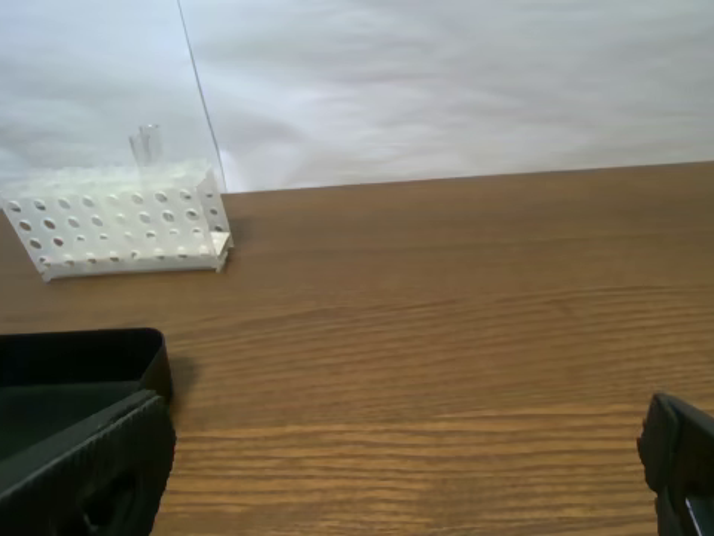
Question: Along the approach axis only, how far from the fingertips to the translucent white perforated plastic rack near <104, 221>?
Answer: 13.2 inches

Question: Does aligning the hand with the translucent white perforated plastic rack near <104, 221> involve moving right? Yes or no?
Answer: No

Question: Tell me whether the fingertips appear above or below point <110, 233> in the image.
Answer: Below

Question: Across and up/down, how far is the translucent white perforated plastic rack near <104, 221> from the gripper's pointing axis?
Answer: 11.1 inches left, 3.7 inches down

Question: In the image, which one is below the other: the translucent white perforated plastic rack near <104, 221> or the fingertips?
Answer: The fingertips

